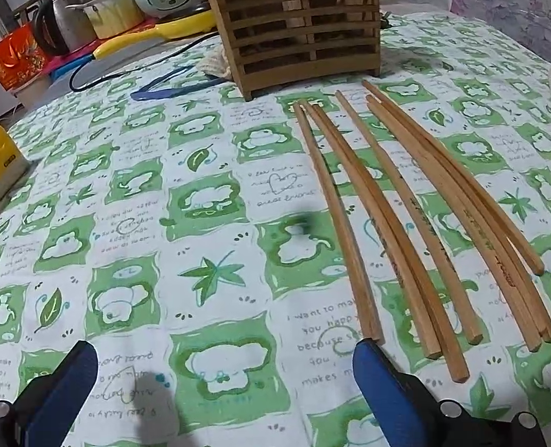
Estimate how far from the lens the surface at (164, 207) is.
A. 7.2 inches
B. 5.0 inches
A.
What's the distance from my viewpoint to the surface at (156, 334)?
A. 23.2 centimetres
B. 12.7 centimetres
B.
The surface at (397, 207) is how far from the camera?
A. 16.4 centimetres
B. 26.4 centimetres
A.
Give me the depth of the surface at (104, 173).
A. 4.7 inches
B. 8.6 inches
B.
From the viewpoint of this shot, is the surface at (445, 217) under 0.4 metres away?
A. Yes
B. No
A.
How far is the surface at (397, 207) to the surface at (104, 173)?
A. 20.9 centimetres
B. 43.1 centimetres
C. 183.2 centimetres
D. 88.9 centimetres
A.
